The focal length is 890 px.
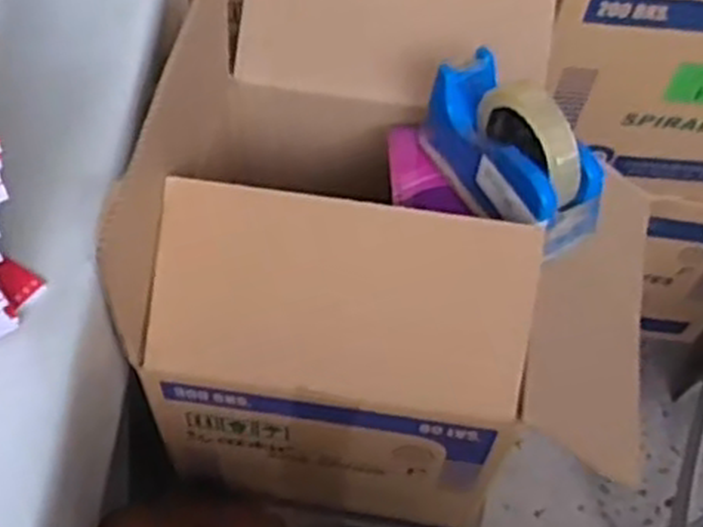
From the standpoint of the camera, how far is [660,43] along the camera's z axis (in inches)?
34.74

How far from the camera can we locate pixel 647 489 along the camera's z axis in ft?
4.305

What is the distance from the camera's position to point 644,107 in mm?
944

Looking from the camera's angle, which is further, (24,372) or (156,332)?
(156,332)

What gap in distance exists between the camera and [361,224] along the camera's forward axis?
0.619 m

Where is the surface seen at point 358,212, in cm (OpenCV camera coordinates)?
(0.4, -3.3, 61.9)

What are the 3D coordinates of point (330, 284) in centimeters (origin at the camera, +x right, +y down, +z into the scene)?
(-1.6, 1.7, 62.6)

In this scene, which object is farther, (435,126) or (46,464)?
(435,126)

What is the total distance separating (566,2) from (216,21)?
12.63 inches

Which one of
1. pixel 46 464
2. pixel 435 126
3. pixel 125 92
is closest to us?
pixel 46 464

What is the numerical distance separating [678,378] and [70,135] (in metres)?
1.083

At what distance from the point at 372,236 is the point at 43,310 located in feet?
0.743

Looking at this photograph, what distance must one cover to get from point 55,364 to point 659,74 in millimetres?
675

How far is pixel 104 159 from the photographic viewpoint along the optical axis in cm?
58.6

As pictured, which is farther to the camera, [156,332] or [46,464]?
[156,332]

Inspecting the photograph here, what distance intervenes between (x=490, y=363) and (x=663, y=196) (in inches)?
19.80

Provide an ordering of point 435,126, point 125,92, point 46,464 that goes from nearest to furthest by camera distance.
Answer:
1. point 46,464
2. point 125,92
3. point 435,126

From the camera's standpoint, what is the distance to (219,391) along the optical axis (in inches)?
25.61

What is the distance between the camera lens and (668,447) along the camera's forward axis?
1.345 m

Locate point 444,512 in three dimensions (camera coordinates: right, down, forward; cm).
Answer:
(8.2, 22.3, 77.2)

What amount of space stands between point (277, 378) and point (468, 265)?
158 millimetres

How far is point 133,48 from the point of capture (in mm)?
647

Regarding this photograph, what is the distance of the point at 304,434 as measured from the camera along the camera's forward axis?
69.5cm
